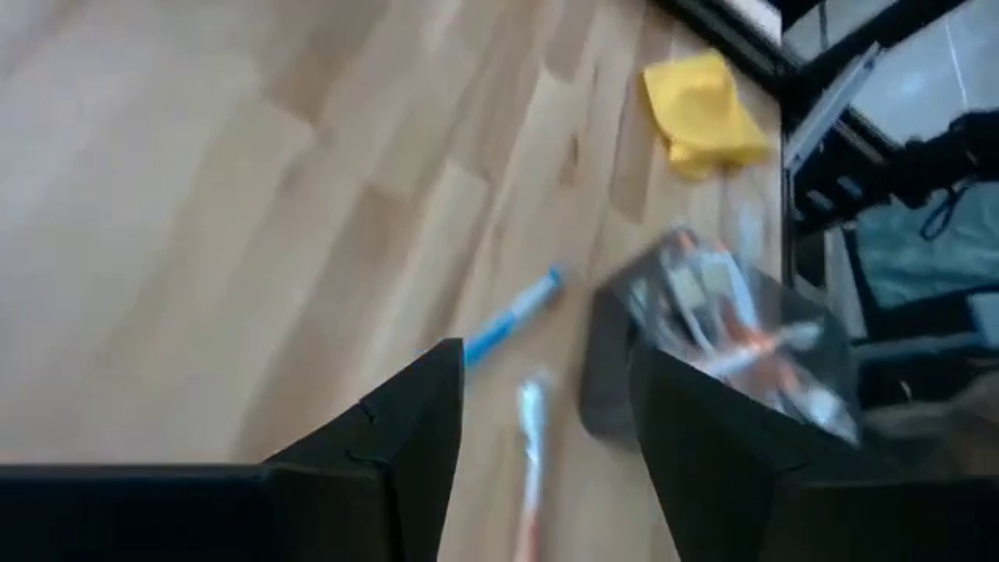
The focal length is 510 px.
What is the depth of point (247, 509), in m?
0.035
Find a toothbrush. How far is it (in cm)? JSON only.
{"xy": [533, 397], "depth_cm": 34.2}
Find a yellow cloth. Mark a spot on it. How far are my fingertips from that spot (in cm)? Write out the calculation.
Where the fingertips would meet: pixel (549, 373), depth ~ 11.0 cm
Yellow cloth: pixel (706, 124), depth ~ 50.5 cm
Ahead = object depth - fingertip depth = 50.5 - 11.0 = 39.5 cm
Right of the fingertips ~ 19.4 cm
Down from the fingertips ~ -18.1 cm
Straight-line distance = sqrt(ahead**2 + right**2 + down**2) = sqrt(39.5**2 + 19.4**2 + (-18.1)**2) = 47.6 cm
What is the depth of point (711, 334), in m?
0.323
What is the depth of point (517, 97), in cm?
42.6
